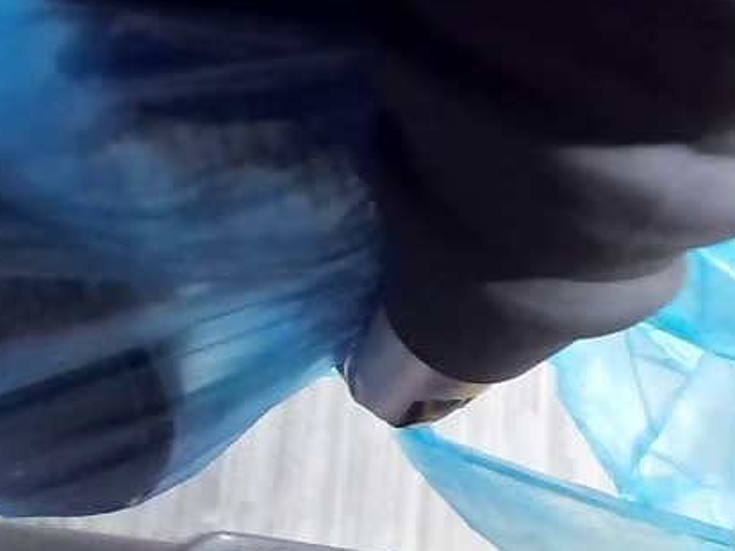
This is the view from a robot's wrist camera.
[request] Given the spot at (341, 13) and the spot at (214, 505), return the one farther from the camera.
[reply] The spot at (214, 505)
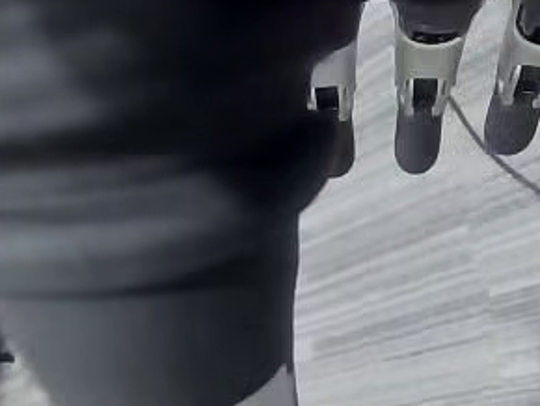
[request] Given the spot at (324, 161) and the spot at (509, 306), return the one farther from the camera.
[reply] The spot at (509, 306)
